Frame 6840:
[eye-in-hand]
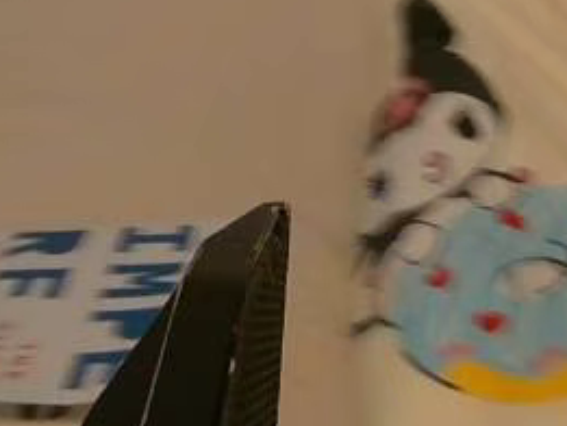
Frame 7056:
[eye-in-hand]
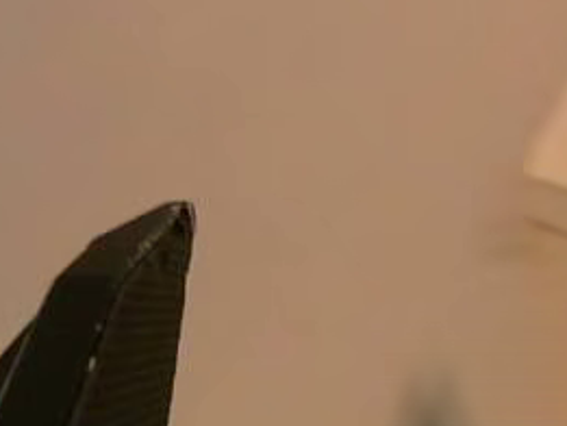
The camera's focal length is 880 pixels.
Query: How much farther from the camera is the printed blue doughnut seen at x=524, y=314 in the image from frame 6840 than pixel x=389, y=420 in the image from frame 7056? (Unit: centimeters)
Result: 19.9
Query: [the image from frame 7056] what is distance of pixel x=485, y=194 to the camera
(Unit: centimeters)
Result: 26.5
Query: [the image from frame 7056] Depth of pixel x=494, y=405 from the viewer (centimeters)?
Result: 22.8
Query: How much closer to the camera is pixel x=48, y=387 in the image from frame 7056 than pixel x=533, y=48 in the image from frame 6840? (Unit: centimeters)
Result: 46.6
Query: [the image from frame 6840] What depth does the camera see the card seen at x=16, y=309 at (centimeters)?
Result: 50.8
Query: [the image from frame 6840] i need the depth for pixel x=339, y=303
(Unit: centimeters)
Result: 50.3
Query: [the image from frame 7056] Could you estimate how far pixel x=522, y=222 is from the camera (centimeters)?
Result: 25.5
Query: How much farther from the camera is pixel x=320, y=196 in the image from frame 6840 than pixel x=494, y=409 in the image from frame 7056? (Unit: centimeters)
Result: 32.4
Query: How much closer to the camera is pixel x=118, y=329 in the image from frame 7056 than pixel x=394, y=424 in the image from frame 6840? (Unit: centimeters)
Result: 33.5
